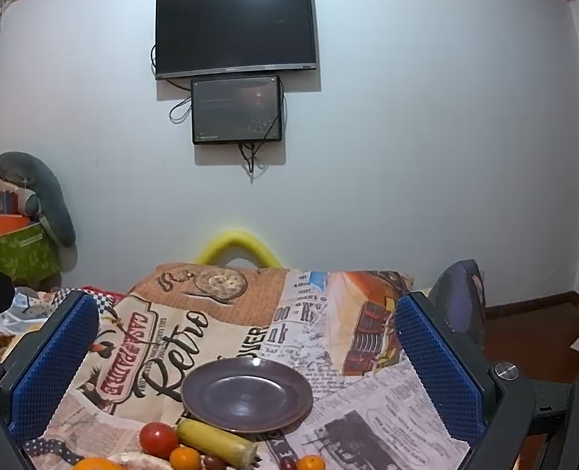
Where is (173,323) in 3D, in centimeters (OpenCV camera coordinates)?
(-23.7, 19.0, 69.4)

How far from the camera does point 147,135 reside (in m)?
1.515

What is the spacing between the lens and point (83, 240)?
1.642m

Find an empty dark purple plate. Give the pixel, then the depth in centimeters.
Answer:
(245, 395), 50.2 centimeters

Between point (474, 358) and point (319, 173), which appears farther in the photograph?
point (319, 173)

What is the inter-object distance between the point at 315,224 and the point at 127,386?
48.09 inches

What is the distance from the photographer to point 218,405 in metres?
0.472

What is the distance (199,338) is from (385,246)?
117.0 cm

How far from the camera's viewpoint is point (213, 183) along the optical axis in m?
1.572

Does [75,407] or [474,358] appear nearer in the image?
[474,358]

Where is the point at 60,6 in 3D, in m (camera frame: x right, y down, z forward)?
(-1.240, -1.248, 1.324)

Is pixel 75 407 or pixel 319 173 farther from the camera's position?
pixel 319 173

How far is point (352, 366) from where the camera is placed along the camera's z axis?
22.93 inches

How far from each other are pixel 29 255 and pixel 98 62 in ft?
3.405

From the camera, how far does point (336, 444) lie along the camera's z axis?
0.410 meters

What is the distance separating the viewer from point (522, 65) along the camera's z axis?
140.1 centimetres

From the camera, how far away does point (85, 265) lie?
1679 millimetres

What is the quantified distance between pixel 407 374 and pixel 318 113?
122.4 centimetres

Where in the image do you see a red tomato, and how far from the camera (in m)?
[159, 439], 0.357 m
